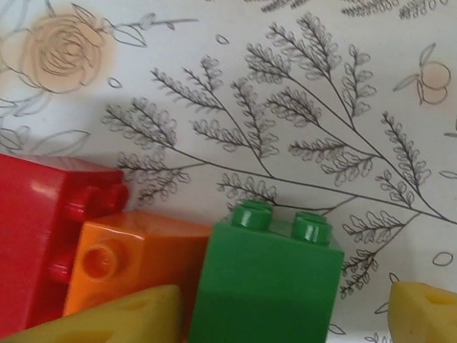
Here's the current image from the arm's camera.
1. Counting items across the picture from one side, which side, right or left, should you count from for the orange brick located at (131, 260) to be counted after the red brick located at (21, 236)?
left
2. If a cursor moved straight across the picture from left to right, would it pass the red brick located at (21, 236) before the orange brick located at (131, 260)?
yes
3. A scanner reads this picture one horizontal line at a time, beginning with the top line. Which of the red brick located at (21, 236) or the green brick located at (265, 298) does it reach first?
the red brick
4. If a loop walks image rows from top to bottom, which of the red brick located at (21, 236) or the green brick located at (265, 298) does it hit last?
the green brick
